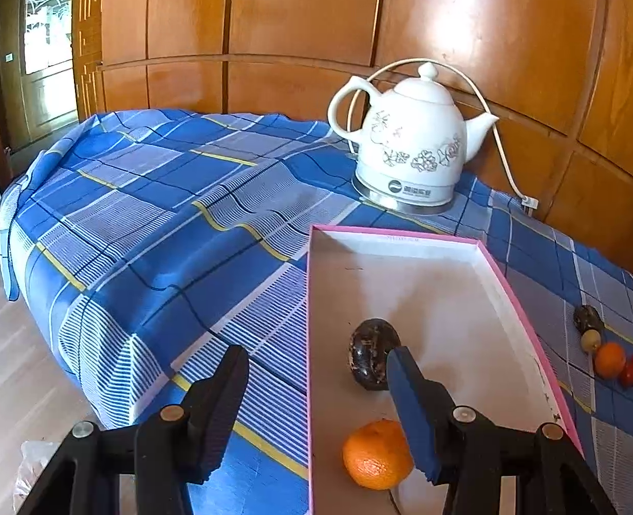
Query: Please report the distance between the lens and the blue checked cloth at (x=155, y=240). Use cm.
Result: 28.6 centimeters
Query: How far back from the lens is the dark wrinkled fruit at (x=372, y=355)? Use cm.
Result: 18.4 centimeters
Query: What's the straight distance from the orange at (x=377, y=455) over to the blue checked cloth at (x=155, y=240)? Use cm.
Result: 27.0 centimeters
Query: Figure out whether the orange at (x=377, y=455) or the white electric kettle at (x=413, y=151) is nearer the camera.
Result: the orange
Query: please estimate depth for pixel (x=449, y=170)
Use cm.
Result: 37.2 centimeters
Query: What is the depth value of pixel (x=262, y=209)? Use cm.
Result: 37.0 centimeters
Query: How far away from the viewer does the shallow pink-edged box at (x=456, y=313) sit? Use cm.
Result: 26.4 centimeters
